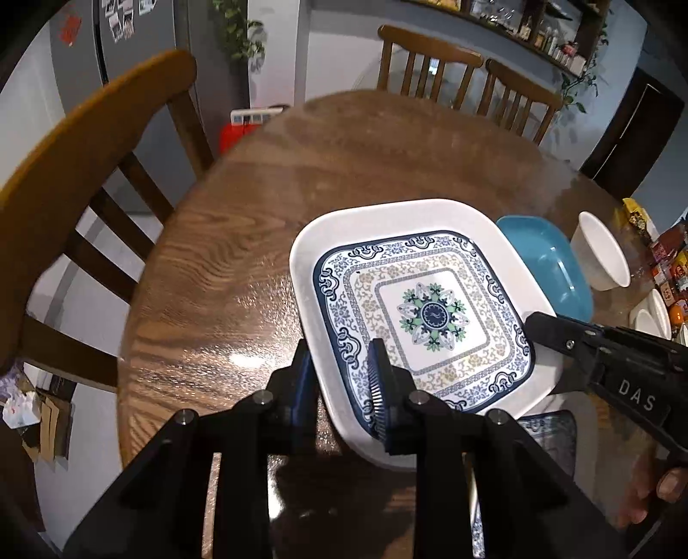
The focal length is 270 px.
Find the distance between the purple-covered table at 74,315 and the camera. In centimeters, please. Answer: I can't see the purple-covered table here.
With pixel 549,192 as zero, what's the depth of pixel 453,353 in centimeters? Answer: approximately -21.5 cm
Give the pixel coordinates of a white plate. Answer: 430,310
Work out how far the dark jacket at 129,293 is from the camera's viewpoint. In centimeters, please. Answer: The camera can't see the dark jacket from here.
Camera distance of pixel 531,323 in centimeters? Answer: approximately 13.5 cm
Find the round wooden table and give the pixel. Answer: 344,159
